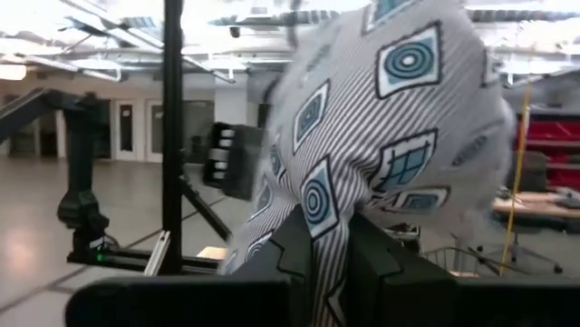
Of the two, pixel x=43, y=149 and pixel x=12, y=259, which one is farther back?
Answer:
pixel x=43, y=149
Of the two, pixel x=73, y=203 and pixel x=271, y=240, which one is farther back?
Answer:
pixel x=73, y=203
Of the two, pixel x=423, y=151 and pixel x=527, y=28, which one is farther back?
Answer:
pixel x=527, y=28
What is the depth value of pixel x=544, y=49?
Answer:
3.94 metres
